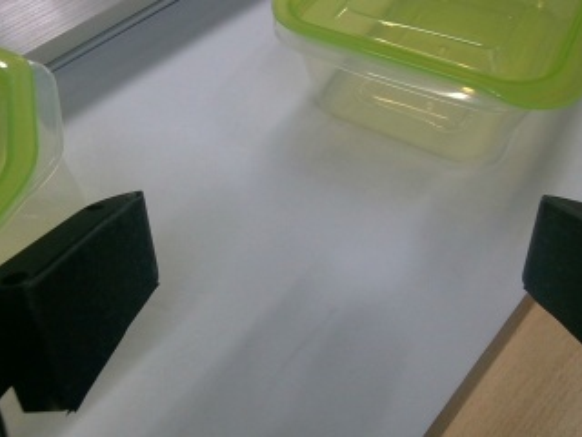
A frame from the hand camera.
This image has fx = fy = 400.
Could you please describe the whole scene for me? Two dark gripper fingers reach in from the left and right edges over a pale, smooth surface. Clear plastic containers with green lids sit on it, one near the top right and another partly cut off at the left. A wood-coloured surface shows at the bottom right corner.
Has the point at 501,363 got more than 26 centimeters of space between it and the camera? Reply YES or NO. NO
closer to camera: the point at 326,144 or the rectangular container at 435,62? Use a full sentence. Of the point at 326,144 and the rectangular container at 435,62, the camera is closer to the rectangular container at 435,62.
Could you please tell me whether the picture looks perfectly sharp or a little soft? The picture looks a little soft and grainy rather than perfectly sharp.
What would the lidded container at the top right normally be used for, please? A container like that is normally used for storing food or leftovers.
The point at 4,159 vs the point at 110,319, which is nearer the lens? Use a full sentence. In this photo, of the point at 4,159 and the point at 110,319, the one closer to the camera is the point at 110,319.
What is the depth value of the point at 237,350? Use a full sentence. The range from the camera to the point at 237,350 is 13.4 centimeters.
